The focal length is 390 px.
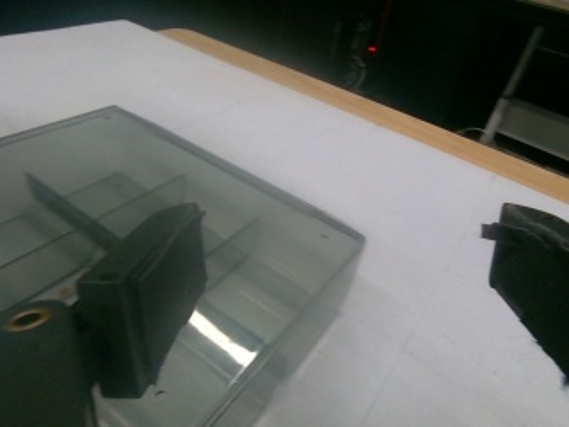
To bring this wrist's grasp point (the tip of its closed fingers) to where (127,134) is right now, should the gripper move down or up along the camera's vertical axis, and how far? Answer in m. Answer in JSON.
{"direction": "up", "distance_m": 0.059}

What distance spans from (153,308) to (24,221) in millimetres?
195

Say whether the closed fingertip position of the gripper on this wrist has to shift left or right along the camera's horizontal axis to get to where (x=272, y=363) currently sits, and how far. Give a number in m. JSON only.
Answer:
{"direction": "left", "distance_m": 0.023}

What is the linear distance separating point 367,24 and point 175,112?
1754 millimetres

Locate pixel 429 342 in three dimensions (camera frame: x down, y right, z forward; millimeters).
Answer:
(66, 74, 192)

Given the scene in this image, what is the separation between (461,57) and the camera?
1.405m

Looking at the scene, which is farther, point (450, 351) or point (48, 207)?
point (48, 207)

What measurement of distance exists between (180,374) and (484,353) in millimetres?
148

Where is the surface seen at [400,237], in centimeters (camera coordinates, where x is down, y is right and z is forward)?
(1.6, 7.8, 25.3)

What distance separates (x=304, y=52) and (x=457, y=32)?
59.4 cm

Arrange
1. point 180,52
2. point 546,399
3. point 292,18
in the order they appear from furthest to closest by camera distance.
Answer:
point 292,18, point 180,52, point 546,399

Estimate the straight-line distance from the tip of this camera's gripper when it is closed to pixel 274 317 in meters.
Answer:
0.095

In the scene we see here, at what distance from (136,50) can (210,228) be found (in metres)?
0.328

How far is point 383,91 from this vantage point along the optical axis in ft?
6.301

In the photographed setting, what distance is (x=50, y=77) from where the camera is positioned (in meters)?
0.382

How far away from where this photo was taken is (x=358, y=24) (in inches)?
70.00

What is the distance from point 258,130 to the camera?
34.5 centimetres

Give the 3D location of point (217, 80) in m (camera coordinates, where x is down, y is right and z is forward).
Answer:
(-0.143, -0.071, 0.422)

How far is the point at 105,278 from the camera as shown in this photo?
0.069 m

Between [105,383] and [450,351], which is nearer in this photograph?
[105,383]

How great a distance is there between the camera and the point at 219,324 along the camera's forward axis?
0.188m

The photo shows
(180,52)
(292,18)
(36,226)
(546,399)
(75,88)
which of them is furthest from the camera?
(292,18)

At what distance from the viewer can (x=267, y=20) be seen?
4.416 ft

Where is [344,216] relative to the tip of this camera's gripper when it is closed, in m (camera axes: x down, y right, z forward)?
(-0.007, 0.023, 0.153)

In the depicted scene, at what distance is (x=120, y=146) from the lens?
26.2 cm

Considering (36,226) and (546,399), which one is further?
(36,226)

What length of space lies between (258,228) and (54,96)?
0.836 ft
